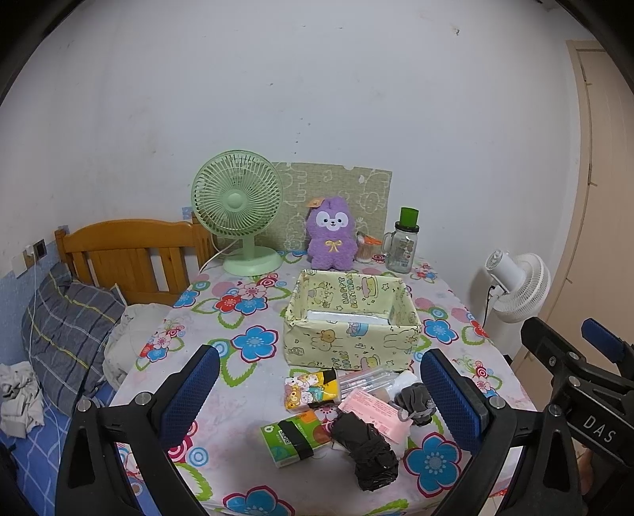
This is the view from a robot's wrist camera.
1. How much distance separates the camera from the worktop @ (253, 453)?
About 9 in.
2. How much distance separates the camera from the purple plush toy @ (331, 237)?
About 26 in.
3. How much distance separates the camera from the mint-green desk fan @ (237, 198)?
About 19 in.
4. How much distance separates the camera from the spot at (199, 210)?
About 20 in.
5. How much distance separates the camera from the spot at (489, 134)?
About 24 in.
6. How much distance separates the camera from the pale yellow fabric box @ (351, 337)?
About 13 in.
